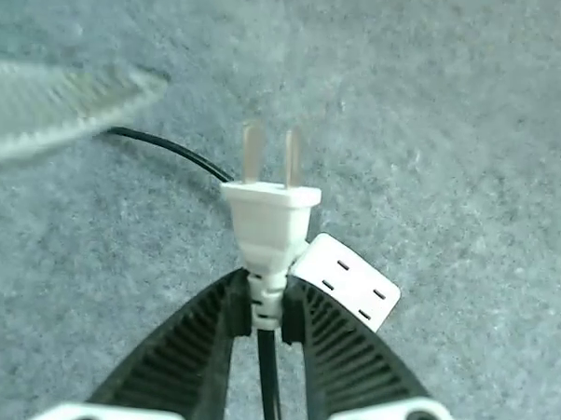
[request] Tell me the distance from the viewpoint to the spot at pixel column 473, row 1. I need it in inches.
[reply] Approx. 10.4 inches.
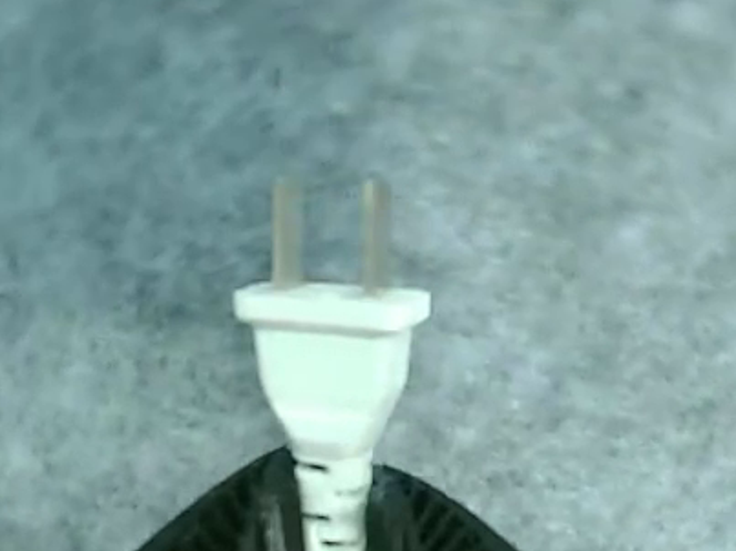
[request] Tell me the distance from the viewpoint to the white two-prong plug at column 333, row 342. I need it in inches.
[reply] Approx. 4.2 inches.
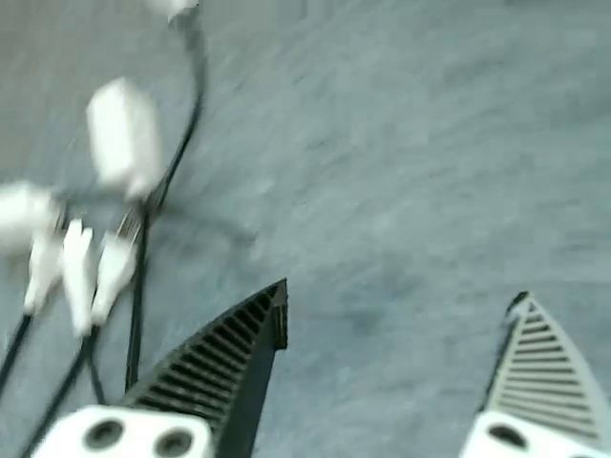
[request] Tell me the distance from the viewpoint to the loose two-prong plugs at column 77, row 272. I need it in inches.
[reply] Approx. 8.6 inches.
